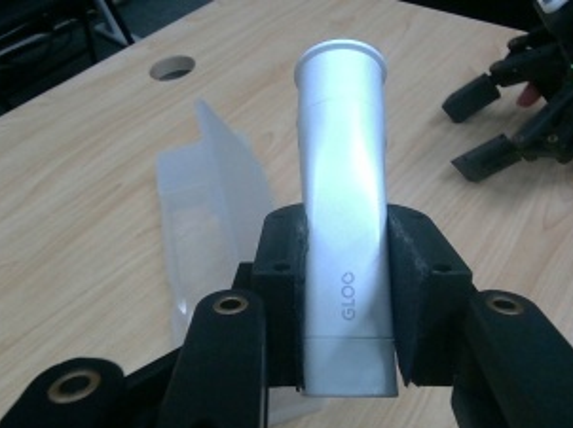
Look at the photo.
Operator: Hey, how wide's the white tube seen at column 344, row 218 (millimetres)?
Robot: 20 mm
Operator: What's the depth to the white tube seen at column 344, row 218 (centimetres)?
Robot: 10.0 cm
